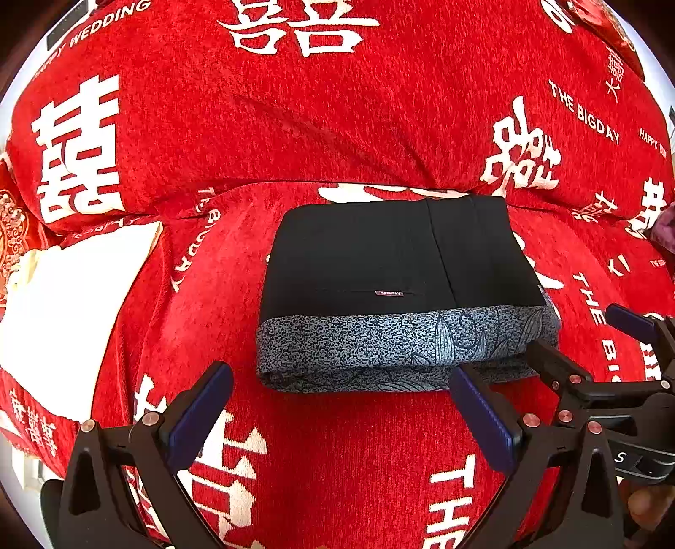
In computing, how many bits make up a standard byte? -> Eight bits
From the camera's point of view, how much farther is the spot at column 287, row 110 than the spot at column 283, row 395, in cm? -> ~8.7 cm.
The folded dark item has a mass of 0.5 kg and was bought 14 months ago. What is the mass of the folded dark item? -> 0.5 kg
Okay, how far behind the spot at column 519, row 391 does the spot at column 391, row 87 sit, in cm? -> ~8.3 cm.
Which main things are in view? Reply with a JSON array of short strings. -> ["red fabric with lettering", "folded black and grey cloth item", "white cloth", "gripper jaws"]
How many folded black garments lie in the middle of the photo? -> There is one.
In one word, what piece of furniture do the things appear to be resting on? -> Sofa
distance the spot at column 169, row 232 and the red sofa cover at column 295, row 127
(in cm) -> ~25.6 cm.
